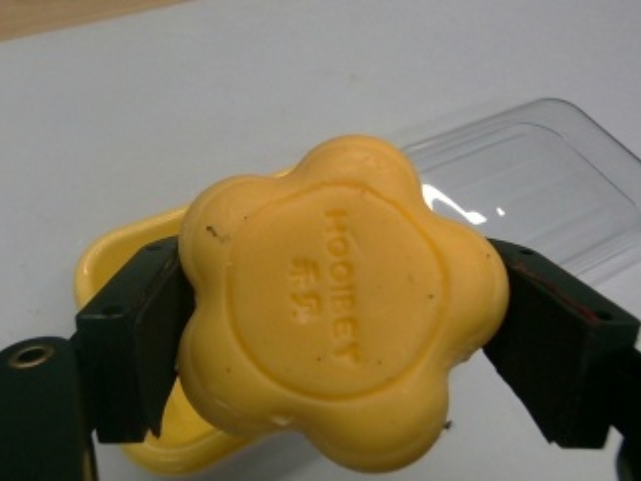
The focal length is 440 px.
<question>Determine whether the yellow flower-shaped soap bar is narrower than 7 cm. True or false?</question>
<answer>True</answer>
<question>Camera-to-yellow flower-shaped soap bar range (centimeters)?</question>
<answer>6.4</answer>
